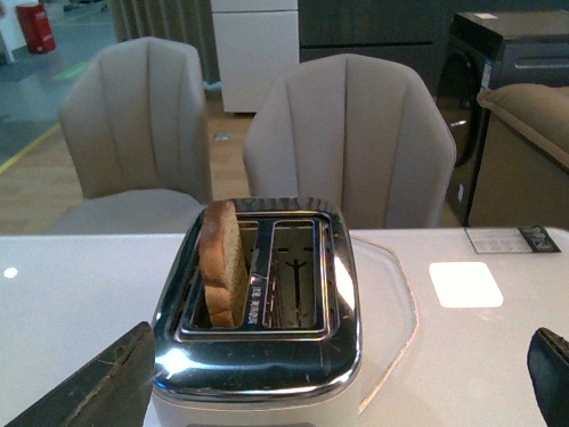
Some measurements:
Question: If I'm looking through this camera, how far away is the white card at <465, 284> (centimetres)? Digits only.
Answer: 64.6

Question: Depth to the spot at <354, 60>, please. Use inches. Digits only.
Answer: 44.1

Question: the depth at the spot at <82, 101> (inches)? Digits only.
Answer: 55.6

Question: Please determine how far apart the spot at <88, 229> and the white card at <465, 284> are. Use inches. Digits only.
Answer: 43.1

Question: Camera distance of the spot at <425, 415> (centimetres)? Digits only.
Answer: 46.3

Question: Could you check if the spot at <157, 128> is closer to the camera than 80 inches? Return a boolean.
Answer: true

